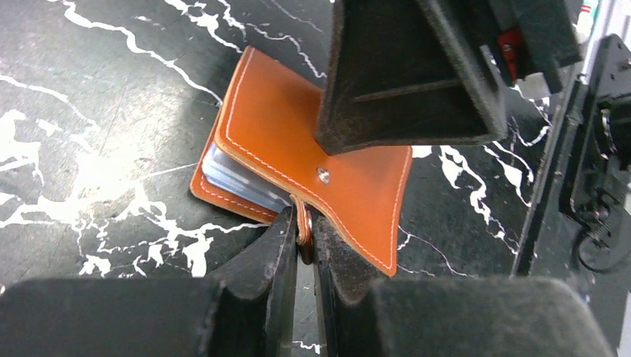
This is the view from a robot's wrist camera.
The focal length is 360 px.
distance from camera to pixel (92, 5) - 15 cm
pixel (628, 16) range from camera - 37 cm
pixel (427, 220) camera depth - 21 cm
